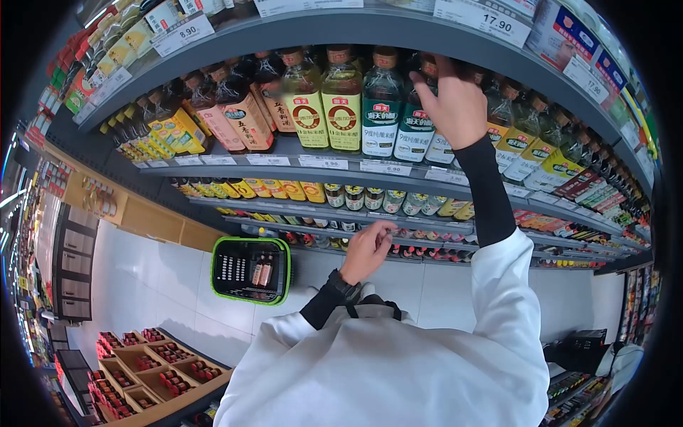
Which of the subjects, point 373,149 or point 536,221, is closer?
point 373,149

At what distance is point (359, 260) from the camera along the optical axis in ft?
1.346

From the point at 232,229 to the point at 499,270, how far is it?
130.9 cm

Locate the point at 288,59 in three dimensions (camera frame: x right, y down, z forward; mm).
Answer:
(-67, -230, 245)

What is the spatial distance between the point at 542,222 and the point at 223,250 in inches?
66.27

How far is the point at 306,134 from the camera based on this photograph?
1.316 ft

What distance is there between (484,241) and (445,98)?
22.5 centimetres

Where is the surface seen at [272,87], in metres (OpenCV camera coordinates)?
(-0.115, -0.247, 0.336)

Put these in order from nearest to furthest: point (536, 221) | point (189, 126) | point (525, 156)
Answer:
point (525, 156), point (189, 126), point (536, 221)

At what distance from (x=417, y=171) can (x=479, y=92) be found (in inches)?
9.95

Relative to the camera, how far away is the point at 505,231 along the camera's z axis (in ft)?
0.833

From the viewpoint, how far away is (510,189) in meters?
0.379

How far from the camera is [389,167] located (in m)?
0.410

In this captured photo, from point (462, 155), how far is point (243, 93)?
35.8 cm

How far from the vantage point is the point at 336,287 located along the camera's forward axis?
1.310 ft

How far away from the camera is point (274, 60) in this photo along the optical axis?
0.926 ft

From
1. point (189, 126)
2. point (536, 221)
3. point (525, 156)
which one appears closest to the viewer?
point (525, 156)

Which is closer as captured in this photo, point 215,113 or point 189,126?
point 215,113

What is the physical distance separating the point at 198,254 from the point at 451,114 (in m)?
2.013

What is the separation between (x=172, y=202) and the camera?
773 millimetres

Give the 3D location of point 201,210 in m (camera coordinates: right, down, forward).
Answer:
(-0.657, -0.052, 0.928)

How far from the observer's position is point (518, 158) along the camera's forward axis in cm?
31.4
